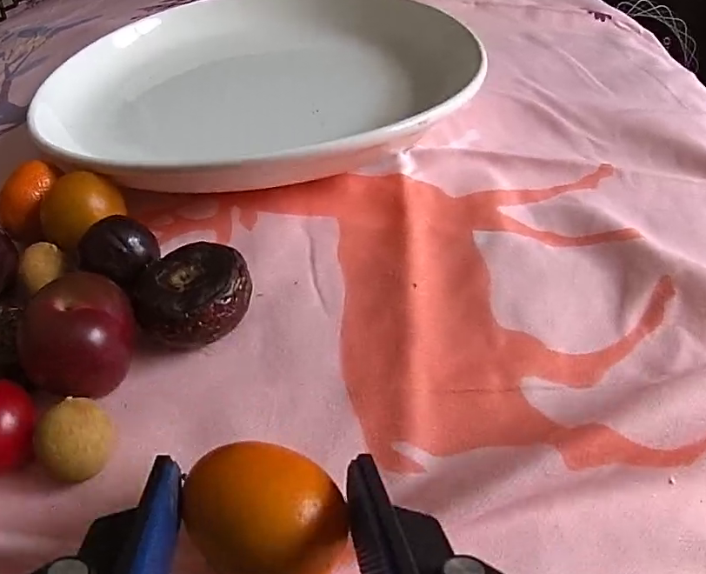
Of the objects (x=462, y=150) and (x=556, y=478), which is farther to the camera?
(x=462, y=150)

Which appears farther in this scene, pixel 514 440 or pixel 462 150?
pixel 462 150

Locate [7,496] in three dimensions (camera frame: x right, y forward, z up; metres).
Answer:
(-0.104, 0.130, -0.063)

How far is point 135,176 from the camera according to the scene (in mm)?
197

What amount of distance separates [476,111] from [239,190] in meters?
0.143

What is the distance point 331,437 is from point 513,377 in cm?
6.1

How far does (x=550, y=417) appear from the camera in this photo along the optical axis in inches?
5.99

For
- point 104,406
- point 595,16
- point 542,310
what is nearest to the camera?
point 104,406

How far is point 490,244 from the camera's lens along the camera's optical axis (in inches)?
8.07

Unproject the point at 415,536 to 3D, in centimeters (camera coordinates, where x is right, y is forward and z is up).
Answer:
(1.2, 8.7, -4.3)

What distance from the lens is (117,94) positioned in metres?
0.301

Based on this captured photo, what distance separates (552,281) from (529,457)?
7.5 centimetres

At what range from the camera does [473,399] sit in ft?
0.518

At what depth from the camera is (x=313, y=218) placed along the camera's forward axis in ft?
0.719

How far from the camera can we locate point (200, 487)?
0.352 ft

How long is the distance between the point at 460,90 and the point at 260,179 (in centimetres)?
10.6

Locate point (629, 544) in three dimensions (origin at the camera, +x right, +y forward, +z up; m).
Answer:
(0.078, 0.119, -0.066)

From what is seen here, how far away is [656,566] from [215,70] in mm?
344

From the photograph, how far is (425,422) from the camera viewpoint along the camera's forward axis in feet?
0.502

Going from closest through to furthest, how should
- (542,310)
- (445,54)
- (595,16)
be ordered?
(542,310) < (445,54) < (595,16)

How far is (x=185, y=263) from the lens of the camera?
175mm

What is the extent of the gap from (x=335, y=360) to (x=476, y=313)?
52 millimetres

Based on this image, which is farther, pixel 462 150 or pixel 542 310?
pixel 462 150
